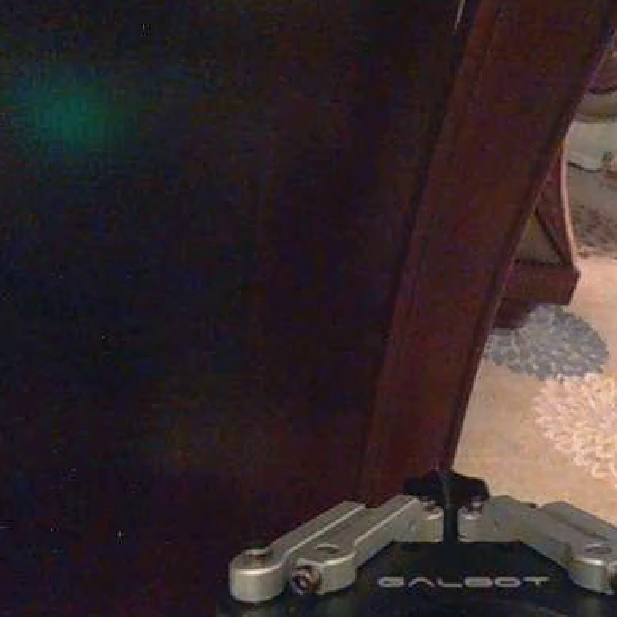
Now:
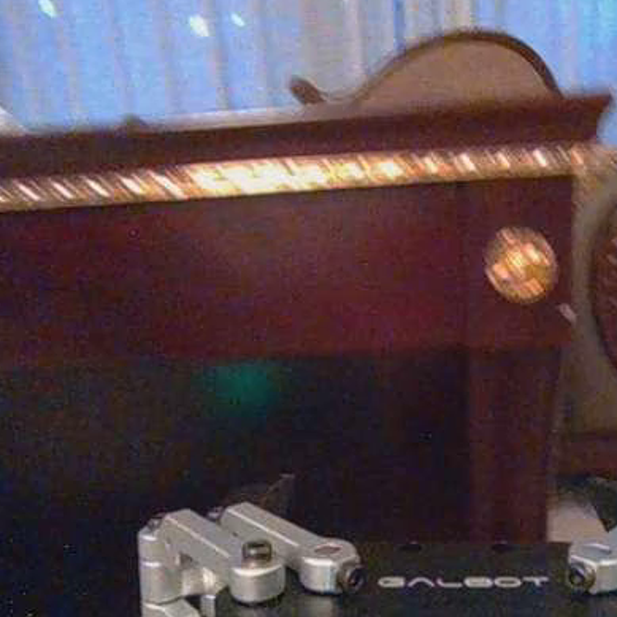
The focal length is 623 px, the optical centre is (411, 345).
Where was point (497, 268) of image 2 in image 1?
out of view
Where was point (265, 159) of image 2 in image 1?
out of view
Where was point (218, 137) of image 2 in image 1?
out of view
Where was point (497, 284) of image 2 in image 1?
out of view
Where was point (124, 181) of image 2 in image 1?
out of view
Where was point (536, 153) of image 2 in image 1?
out of view
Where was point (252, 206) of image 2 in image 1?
out of view
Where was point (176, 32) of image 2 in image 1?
out of view
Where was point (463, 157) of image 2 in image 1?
out of view
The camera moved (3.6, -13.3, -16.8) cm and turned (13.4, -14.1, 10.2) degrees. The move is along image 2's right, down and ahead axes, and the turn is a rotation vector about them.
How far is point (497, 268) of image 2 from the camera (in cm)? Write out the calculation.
Match in image 1: out of view, so can't triangulate
Depth by eye ≈ 39.5 cm
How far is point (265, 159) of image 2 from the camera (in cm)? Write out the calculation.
Match in image 1: out of view, so can't triangulate
Depth by eye ≈ 37.4 cm
